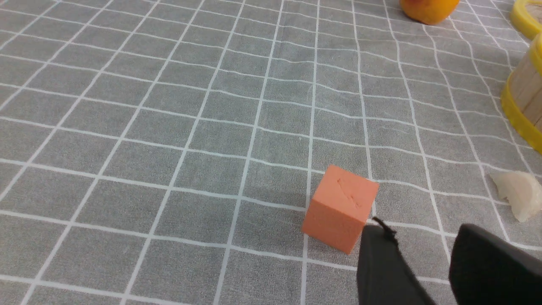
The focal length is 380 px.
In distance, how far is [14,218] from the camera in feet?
0.733

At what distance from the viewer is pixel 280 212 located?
0.260 meters

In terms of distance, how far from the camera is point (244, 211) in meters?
0.256

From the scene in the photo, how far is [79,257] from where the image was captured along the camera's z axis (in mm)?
214

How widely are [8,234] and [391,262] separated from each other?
0.218 m

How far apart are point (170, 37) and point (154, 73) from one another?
0.066m

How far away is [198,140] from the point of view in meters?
0.296

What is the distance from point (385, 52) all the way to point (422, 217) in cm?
23.4

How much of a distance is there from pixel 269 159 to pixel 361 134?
0.091 meters

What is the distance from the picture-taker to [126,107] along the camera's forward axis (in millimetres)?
310

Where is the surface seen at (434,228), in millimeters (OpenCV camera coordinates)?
(113, 50, 272)

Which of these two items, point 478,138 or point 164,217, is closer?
point 164,217

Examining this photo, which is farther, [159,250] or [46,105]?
[46,105]

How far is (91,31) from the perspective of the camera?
382 millimetres

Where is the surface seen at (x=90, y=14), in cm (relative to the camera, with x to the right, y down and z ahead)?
(-19.3, -15.0, 40.4)

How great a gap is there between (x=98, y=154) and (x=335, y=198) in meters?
0.168

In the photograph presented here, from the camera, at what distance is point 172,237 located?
0.233 metres

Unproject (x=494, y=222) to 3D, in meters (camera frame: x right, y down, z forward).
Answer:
(0.163, 0.048, 0.285)

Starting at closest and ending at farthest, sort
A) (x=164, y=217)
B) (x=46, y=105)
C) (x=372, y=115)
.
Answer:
(x=164, y=217) → (x=46, y=105) → (x=372, y=115)

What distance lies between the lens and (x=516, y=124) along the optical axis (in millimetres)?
375

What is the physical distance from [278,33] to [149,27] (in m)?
0.140

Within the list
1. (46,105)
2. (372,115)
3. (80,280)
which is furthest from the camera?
(372,115)

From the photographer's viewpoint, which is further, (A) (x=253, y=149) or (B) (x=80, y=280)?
(A) (x=253, y=149)
